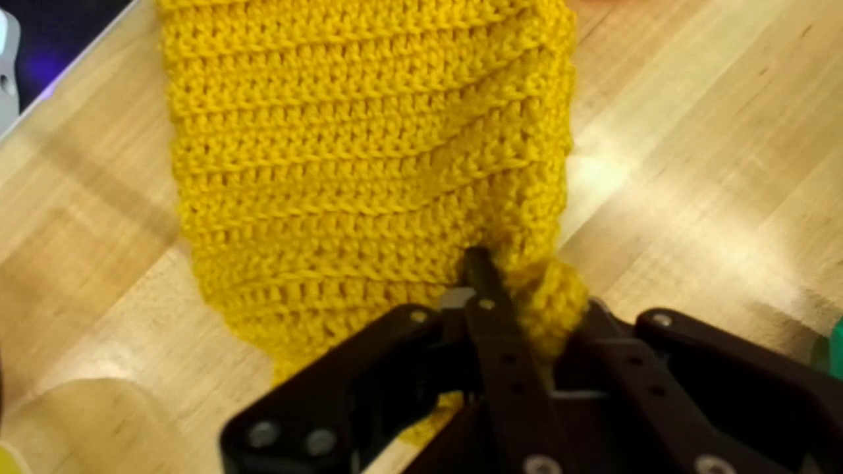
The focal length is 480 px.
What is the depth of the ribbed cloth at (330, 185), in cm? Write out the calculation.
True span ~ 14.8 cm
Edges: (178, 193), (564, 174)
Span in pixels = sqrt((564 - 178)**2 + (193 - 174)**2) = 386 px
Depth = focal length * true span / span in pixels = 480 * 14.8 / 386 = 18.4 cm
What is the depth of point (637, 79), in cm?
20.5
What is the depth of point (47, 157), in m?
0.221
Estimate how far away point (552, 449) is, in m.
0.071
